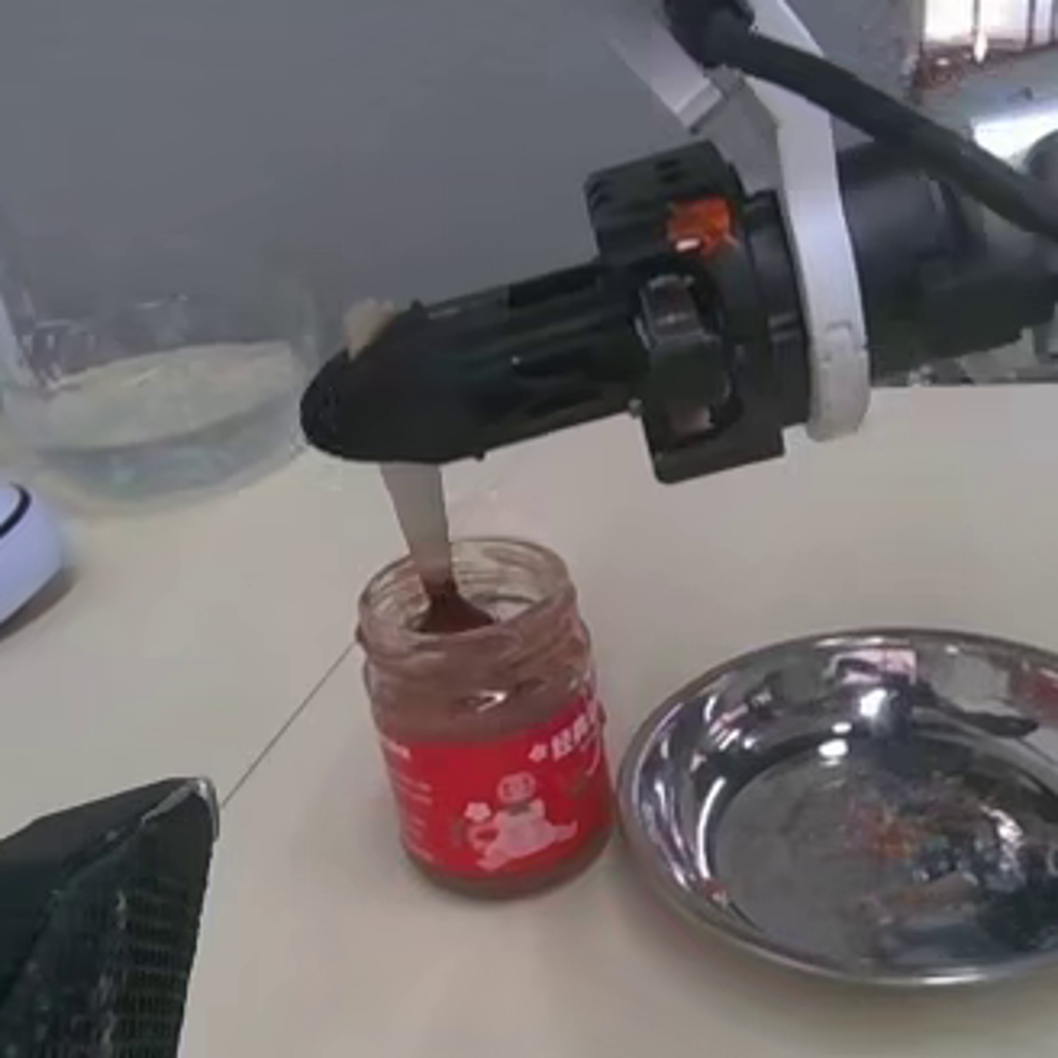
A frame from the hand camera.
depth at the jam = 29.9 cm.
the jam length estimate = 8.6 cm.
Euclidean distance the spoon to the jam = 4.8 cm.
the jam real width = 5.4 cm.
